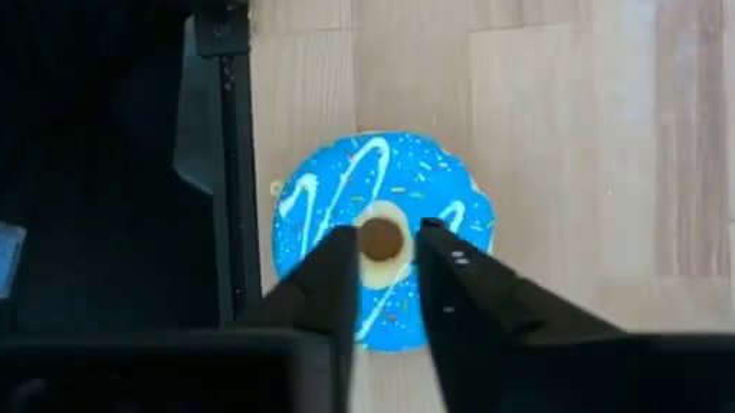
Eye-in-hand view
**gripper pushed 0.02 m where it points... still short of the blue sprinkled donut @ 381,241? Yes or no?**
Yes.

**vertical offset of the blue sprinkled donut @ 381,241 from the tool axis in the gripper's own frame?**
0.032 m down.

